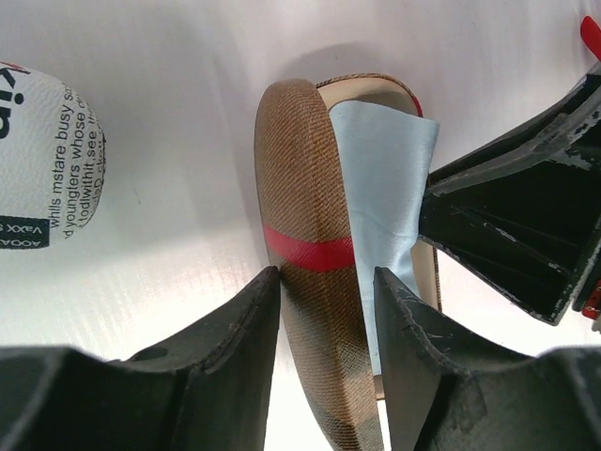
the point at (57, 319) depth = 17.5 centimeters
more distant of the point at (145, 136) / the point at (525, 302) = the point at (145, 136)
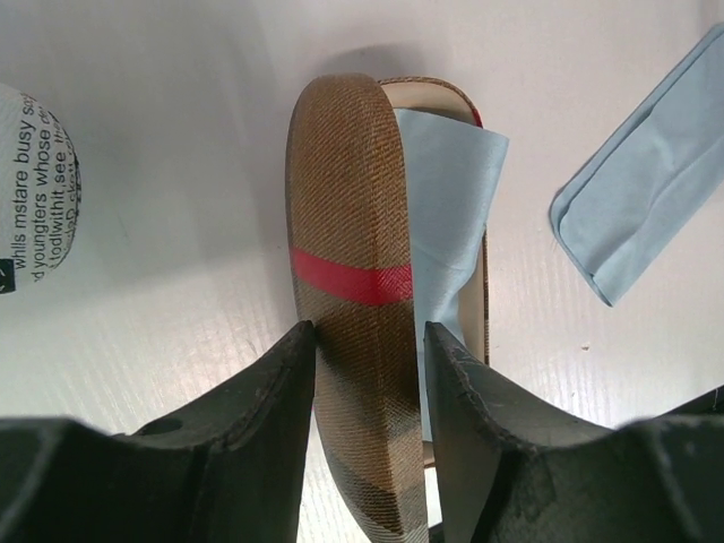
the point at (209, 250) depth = 18.0 centimeters
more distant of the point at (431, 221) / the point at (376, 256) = the point at (431, 221)
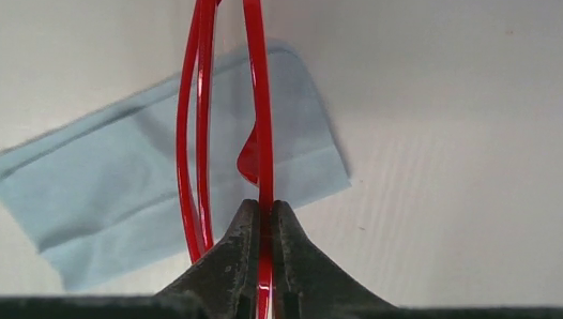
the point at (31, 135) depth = 17.6 centimeters
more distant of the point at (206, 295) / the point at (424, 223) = the point at (424, 223)
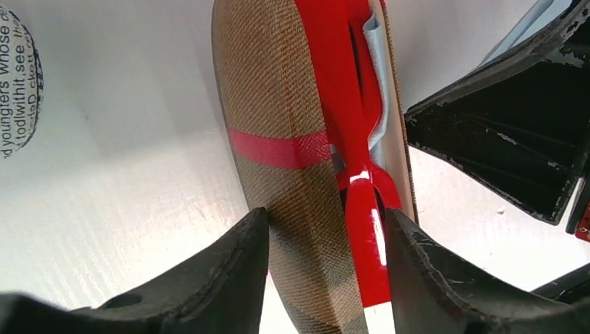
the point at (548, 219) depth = 15.4 centimeters
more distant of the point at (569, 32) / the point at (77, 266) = the point at (77, 266)
